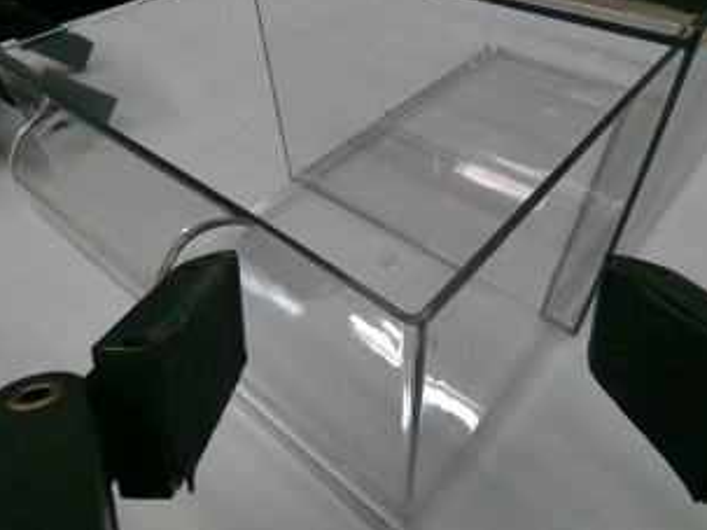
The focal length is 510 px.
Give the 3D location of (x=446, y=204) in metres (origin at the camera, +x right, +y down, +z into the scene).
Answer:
(0.045, -0.029, 0.242)

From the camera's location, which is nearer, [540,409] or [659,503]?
[659,503]

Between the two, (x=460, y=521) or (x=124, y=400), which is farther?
(x=460, y=521)

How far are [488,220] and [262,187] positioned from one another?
11.4 centimetres

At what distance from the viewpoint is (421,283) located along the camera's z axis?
8.25 inches

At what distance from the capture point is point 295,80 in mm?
224

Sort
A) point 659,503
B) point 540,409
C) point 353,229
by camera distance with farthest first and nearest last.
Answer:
point 353,229
point 540,409
point 659,503

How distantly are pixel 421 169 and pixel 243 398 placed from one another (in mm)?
147

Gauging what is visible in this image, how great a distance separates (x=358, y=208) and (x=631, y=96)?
5.84 inches

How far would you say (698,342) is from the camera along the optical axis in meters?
0.071

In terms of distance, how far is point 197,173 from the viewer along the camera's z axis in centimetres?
27.2

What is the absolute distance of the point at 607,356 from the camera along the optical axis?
9.1 cm

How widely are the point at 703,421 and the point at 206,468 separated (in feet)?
0.465

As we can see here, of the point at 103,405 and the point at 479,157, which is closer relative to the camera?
the point at 103,405

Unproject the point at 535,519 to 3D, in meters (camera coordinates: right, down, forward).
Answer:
(0.053, 0.074, 0.145)

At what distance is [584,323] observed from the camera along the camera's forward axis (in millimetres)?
189

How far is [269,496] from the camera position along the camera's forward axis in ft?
0.514

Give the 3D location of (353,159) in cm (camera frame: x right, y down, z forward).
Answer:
(0.0, -5.6, 27.1)

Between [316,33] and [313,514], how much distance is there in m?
0.180

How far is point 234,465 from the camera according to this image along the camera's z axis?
0.164 m

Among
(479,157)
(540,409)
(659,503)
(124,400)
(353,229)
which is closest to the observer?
(124,400)

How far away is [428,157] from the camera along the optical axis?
26.7 cm

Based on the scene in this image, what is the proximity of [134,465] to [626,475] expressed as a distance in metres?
0.145
